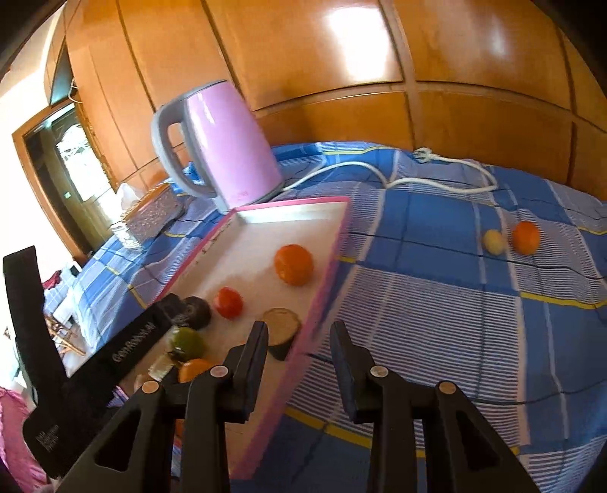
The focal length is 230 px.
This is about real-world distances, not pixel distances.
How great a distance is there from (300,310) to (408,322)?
9.5cm

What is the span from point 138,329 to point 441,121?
0.521m

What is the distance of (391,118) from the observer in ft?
1.204

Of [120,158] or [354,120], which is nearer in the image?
[354,120]

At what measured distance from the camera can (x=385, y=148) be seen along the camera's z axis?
39.5 cm

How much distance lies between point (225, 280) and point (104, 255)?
0.669 meters

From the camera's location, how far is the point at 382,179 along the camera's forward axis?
35.0 centimetres

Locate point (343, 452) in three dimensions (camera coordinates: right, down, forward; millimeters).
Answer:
(29, 120, 111)

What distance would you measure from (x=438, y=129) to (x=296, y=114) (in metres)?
0.306

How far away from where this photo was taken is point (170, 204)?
509 mm

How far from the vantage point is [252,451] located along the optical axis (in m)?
0.103

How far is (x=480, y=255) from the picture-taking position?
0.639ft

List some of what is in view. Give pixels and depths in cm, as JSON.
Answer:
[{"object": "small yellow fruit", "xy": [493, 242], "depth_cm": 18.2}, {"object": "red tomato", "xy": [228, 302], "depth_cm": 20.9}]

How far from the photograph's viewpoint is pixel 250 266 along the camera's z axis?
27.4cm

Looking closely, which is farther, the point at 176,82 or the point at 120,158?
the point at 120,158

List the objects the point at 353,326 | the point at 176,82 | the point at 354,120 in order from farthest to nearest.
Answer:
the point at 176,82
the point at 354,120
the point at 353,326

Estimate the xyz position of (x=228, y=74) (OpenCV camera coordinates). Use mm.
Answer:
(-172, -470, 416)

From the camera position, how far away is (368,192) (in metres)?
0.301
